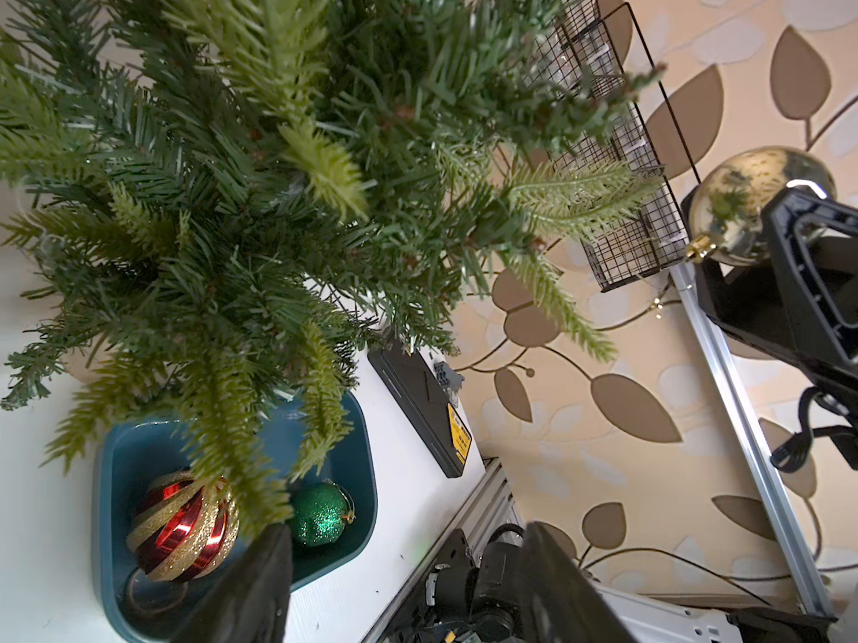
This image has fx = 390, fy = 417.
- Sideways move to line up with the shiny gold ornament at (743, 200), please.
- Roughly 0.178 meters right.
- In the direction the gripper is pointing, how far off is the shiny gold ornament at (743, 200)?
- That'd be 0.148 meters.
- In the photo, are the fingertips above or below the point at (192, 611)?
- The fingertips appear above the point at (192, 611) in the photo.
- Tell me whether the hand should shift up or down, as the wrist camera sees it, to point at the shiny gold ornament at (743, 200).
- Up, in the camera frame.
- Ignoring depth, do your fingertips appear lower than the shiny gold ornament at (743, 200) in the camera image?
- Yes.
